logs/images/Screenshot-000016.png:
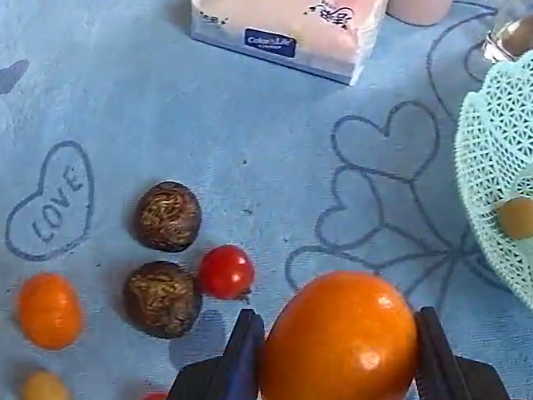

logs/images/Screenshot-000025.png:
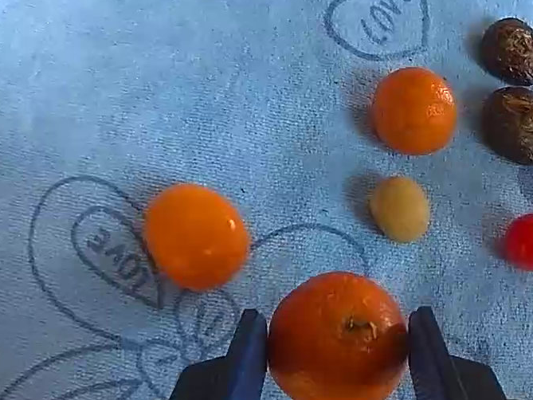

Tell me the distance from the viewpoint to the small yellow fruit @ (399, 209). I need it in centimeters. The distance from the camera to the small yellow fruit @ (399, 209) is 20.0 cm.
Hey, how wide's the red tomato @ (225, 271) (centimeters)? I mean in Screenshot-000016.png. To grasp the red tomato @ (225, 271), the gripper must open about 3.0 cm.
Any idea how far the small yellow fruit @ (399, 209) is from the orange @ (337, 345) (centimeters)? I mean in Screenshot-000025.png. The small yellow fruit @ (399, 209) and the orange @ (337, 345) sit about 9.5 cm from each other.
